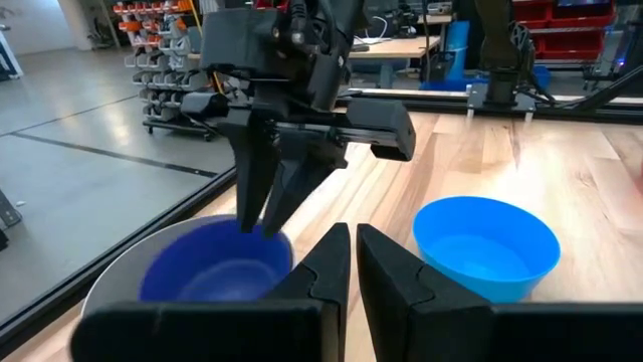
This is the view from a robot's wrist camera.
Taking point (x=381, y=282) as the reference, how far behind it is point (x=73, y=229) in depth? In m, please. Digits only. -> 1.94
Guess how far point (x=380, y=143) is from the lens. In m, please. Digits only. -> 0.20
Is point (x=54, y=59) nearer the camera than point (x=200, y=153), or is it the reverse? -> point (x=200, y=153)
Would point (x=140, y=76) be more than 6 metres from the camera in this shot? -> no
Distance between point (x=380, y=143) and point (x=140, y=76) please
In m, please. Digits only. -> 3.79
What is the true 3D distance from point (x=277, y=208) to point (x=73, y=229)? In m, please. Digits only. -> 2.37
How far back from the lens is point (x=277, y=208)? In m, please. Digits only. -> 0.22
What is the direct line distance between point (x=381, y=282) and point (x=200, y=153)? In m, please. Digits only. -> 3.09
